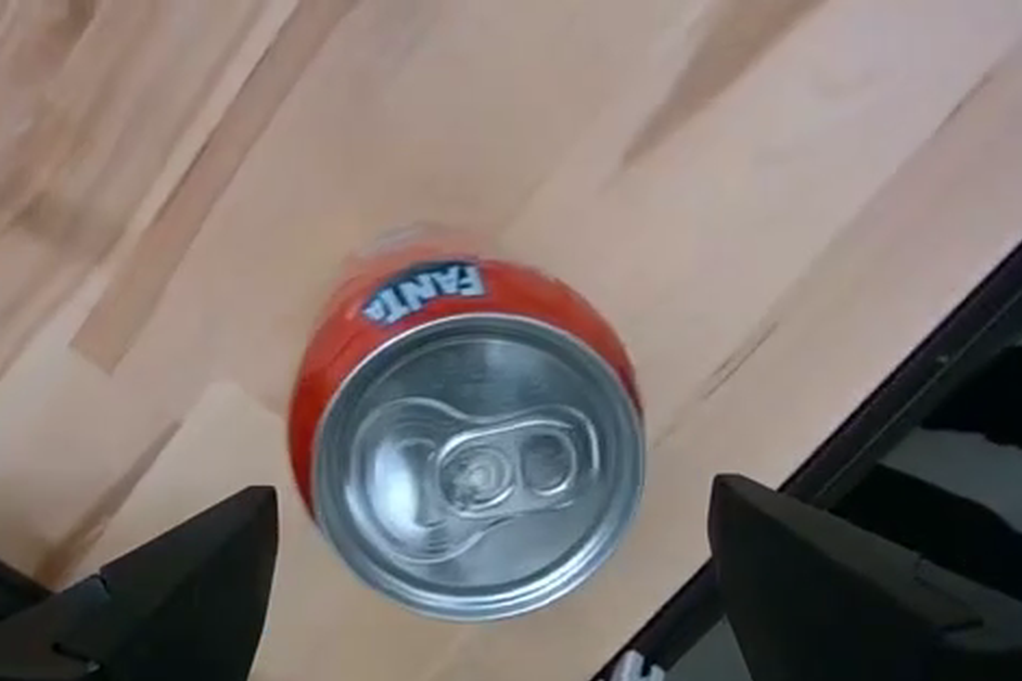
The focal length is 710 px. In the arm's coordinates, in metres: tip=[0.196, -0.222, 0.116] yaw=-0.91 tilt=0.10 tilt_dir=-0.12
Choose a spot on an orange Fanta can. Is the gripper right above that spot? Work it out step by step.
Orange Fanta can: at (467, 443)
Going straight down, the gripper lands at: (474, 505)
Gap right in the picture ~ -0.002 m
Gap up in the picture ~ 0.010 m
Picture right, in the arm's axes = (cos(yaw), sin(yaw)) = (cos(-0.91), sin(-0.91)) = (0.614, -0.790)
Picture up, in the arm's axes = (-sin(yaw), cos(yaw)) = (0.790, 0.614)
Move = gap right * picture right + gap up * picture up = -0.002 * (0.614, -0.790) + 0.010 * (0.790, 0.614) = (0.007, 0.008) m
Goal = tip + move = (0.196, -0.222) + (0.007, 0.008) = (0.203, -0.214) m
Distance to move = sqrt(0.007**2 + 0.008**2) = 0.011 m
Lined up (within 0.02 m)? 0.011 < 0.02, so yes
